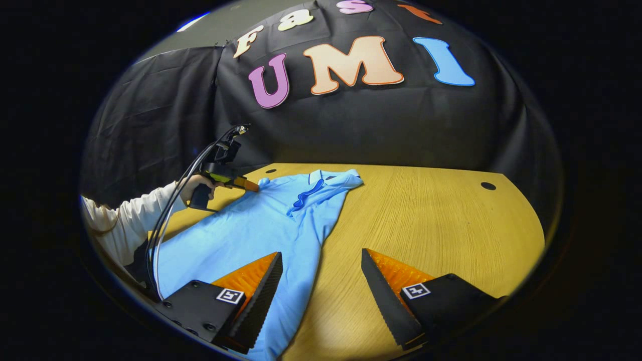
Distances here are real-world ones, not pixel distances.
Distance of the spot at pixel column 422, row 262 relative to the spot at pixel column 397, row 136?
0.478 m.
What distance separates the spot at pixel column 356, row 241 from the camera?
0.239 m.
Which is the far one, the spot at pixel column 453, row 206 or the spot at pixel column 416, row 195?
The spot at pixel column 416, row 195.
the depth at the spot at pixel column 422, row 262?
0.165 m.
